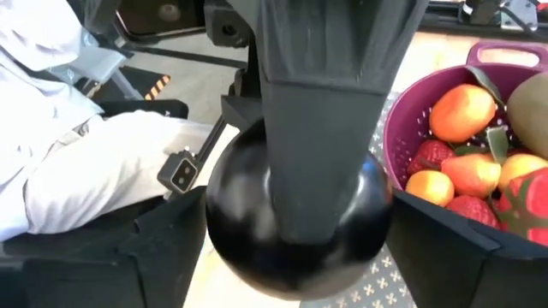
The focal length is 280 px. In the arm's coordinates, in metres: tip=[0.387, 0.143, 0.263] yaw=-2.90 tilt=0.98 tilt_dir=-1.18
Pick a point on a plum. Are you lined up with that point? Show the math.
Plum: pixel (236, 205)
Where the gripper would land, going straight down: (299, 199)
Gap right in the image ≈ -0.016 m
Gap up in the image ≈ -0.012 m
Image right, in the arm's axes = (cos(yaw), sin(yaw)) = (cos(-2.90), sin(-2.90)) = (-0.971, -0.239)
Image up, in the arm's axes = (-sin(yaw), cos(yaw)) = (0.239, -0.971)
Move = gap right · image right + gap up · image up = -0.016 · (-0.971, -0.239) + (-0.012) · (0.239, -0.971) = (0.013, 0.015) m
Target = tip + move = (0.387, 0.143) + (0.013, 0.015) = (0.400, 0.158) m
Length of the move = √(0.013² + 0.015²) = 0.01985 m
Lined up (within 0.02 m)? 0.01985 < 0.02, so yes
